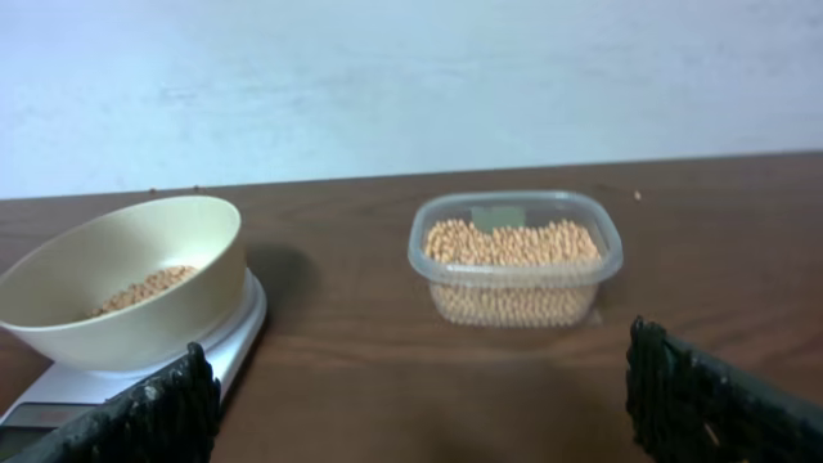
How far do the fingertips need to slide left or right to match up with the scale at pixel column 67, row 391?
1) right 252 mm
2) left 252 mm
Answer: 2
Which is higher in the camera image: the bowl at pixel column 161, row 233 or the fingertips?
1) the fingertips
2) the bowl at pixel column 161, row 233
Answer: 2
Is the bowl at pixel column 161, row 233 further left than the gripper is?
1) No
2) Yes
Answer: 2
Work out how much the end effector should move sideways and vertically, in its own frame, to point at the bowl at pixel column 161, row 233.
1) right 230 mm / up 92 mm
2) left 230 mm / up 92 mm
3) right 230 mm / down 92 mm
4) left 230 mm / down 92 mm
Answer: 4
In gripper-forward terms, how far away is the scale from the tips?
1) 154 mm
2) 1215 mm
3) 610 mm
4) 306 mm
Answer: 1
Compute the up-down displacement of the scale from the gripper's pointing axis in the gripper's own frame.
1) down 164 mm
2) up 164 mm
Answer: 1
